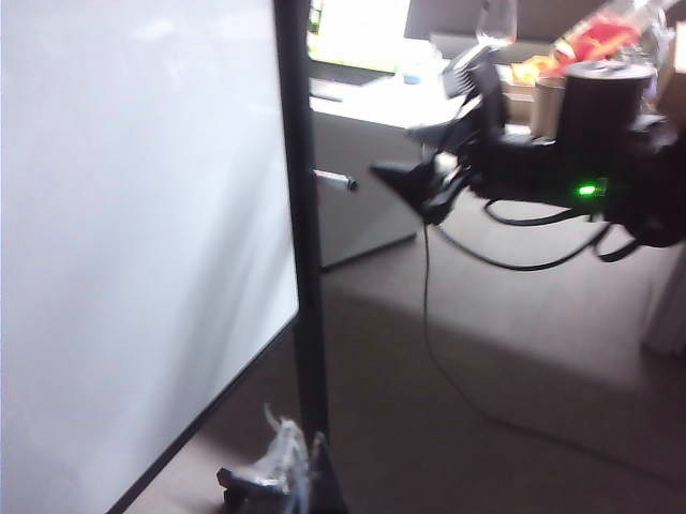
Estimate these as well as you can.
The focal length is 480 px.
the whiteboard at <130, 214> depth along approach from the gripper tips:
26.2 cm
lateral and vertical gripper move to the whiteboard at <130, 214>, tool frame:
left: 15.6 cm and down: 6.6 cm
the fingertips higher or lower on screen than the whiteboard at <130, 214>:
lower
